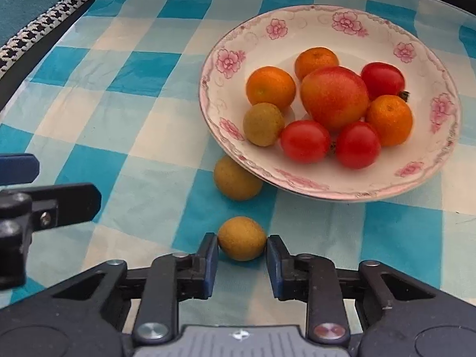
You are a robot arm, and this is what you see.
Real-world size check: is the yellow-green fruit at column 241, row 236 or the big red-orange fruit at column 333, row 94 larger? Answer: The big red-orange fruit
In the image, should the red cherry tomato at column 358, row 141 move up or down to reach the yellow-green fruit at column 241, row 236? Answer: Down
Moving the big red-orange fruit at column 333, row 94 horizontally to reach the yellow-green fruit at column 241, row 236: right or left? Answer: Left
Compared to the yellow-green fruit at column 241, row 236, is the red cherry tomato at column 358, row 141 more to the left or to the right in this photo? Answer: Right
